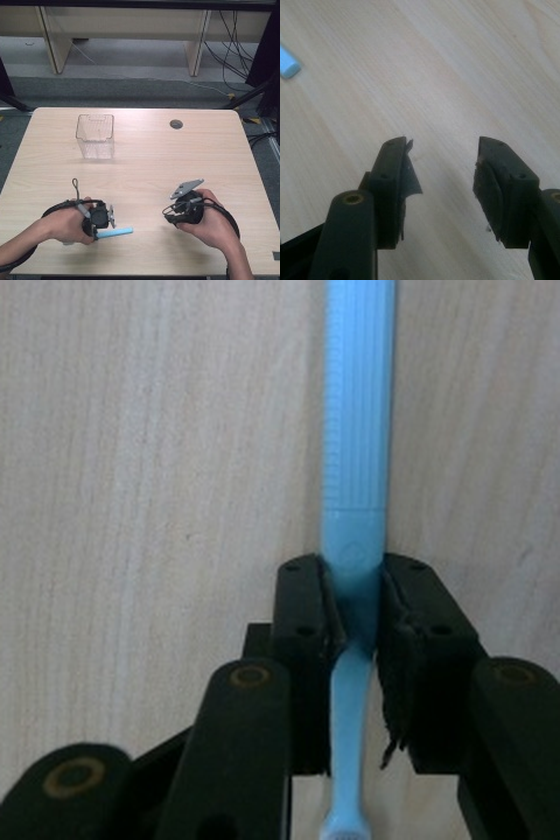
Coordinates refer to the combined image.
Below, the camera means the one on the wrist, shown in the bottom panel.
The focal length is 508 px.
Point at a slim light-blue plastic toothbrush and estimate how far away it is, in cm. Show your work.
Location: (355, 456)
Edges: (323, 558), (381, 560)
Apparent size = √((381 − 323)² + (560 − 558)²) = 58 px
Real size ≈ 1.0 cm
Distance = focal length × real size ÷ apparent size = 508 × 1.0 ÷ 58 = 8.8 cm
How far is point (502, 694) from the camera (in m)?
0.07
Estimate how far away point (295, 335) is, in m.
0.10
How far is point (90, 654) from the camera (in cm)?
11.8
